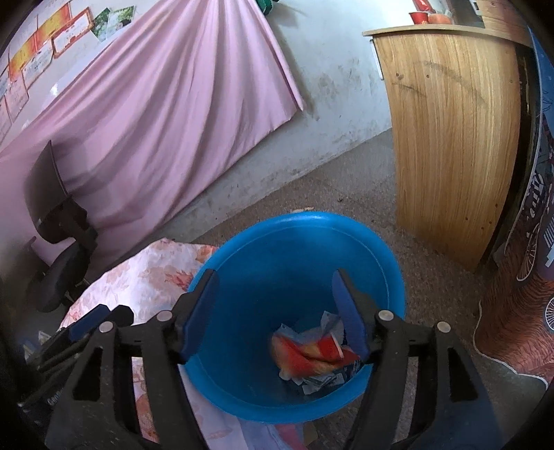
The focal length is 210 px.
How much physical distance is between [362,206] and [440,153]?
1.746 ft

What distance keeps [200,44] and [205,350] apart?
114.1 centimetres

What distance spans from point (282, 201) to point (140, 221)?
2.619 ft

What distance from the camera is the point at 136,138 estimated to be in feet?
2.626

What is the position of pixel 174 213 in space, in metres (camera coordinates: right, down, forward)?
(-0.523, -0.039, 1.043)

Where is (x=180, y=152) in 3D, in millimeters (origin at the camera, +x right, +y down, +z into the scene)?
(-449, -329, 918)

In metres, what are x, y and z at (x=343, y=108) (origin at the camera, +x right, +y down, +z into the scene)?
(0.463, -0.743, 1.209)

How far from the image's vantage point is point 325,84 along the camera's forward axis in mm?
1088

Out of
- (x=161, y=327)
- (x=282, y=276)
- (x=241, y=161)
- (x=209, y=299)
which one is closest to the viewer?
(x=161, y=327)

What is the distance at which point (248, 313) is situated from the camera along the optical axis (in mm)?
344

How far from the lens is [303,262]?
337mm

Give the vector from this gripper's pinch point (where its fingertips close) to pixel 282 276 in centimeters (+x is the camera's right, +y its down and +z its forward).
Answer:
(1.5, 5.7, 22.4)

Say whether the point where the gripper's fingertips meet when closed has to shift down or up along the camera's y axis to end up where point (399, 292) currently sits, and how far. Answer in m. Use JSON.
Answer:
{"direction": "down", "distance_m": 0.030}

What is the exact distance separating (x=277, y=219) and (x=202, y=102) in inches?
32.68

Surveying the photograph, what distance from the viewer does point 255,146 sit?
3.661 feet

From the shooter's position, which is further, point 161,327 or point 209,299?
point 209,299

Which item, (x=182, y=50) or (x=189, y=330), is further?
(x=182, y=50)

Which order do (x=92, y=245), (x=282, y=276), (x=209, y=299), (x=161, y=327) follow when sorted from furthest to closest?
(x=92, y=245)
(x=282, y=276)
(x=209, y=299)
(x=161, y=327)

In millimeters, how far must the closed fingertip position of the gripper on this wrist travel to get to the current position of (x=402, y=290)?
126

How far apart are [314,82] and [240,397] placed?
1374 mm

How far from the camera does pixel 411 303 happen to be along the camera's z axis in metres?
0.529

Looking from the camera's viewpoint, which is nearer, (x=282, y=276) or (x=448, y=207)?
(x=282, y=276)

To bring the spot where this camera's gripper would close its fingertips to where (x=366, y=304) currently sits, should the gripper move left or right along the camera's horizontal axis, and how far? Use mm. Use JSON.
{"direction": "right", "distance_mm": 41}

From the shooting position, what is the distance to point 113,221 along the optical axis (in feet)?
2.913

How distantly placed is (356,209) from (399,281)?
82.5cm

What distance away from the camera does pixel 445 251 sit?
1.846 ft

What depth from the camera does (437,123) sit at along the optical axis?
1.239 feet
